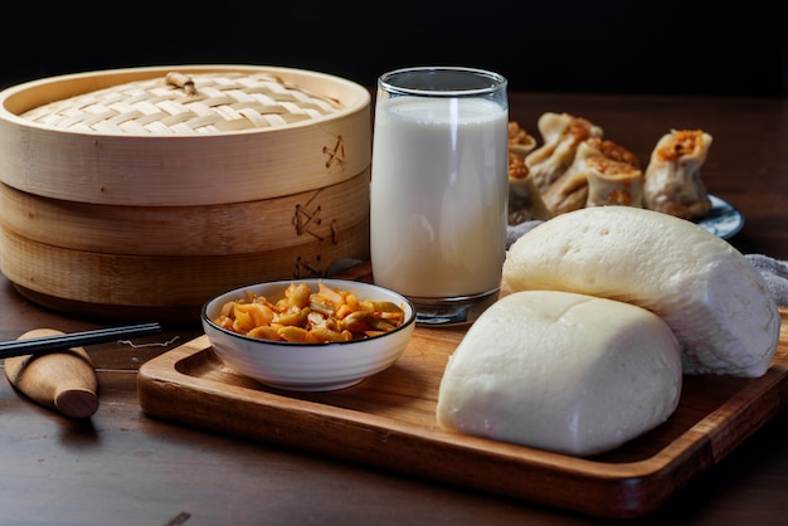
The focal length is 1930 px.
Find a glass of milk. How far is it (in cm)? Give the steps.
Position in the image: (441, 190)
Edges: (438, 67), (441, 324)
Apparent size = √((441 − 438)² + (324 − 67)²) = 257 px
Physical size ≈ 13.4 cm
Distance = focal length × physical size / apparent size = 1930 × 13.4 / 257 = 100.6 cm
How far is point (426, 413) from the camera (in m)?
0.906
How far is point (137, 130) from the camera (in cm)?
102.2
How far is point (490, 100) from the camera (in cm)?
99.7
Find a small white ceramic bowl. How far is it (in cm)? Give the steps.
Position in the image: (307, 356)
Edges: (212, 344), (405, 344)
Apparent size = 405 − 212 = 193 px
Physical size ≈ 9.1 cm
Distance = focal length × physical size / apparent size = 1930 × 9.1 / 193 = 91.0 cm
